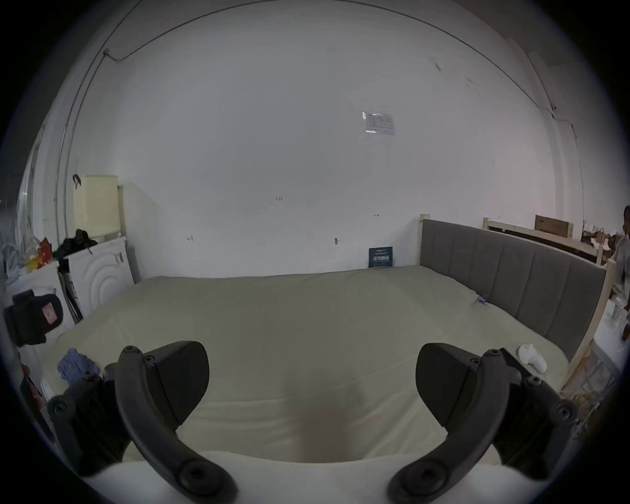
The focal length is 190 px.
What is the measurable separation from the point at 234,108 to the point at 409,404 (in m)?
1.591

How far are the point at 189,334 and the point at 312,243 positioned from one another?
0.841m

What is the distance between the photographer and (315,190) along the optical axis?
1088 mm

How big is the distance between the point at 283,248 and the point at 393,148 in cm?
99.1

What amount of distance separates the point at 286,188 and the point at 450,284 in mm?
1038

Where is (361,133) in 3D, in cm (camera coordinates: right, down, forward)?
(29.8, -76.8, 102.0)

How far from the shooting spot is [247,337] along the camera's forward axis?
0.548 m

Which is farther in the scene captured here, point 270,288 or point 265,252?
point 265,252

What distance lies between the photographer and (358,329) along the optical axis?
1.864 ft

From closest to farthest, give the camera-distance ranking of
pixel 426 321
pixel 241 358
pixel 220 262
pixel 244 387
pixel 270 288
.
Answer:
pixel 244 387 < pixel 241 358 < pixel 426 321 < pixel 270 288 < pixel 220 262

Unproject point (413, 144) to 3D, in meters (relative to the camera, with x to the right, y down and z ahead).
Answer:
(0.693, -0.764, 1.057)

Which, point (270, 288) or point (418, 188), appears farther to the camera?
point (418, 188)

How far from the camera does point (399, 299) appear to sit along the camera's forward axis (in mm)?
725

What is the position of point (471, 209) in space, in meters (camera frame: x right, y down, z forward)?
(1.342, -0.366, 1.208)

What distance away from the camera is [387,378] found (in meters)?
0.367

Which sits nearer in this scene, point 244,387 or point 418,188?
point 244,387

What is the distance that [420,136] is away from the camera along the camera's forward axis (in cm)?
104.3

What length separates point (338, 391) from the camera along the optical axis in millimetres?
348

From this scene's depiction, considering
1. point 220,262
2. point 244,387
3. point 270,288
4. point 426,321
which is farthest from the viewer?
point 220,262

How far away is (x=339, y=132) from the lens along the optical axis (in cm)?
101.0

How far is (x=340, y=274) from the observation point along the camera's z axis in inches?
42.55

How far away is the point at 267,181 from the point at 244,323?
805 millimetres

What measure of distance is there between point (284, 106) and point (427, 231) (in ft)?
3.961
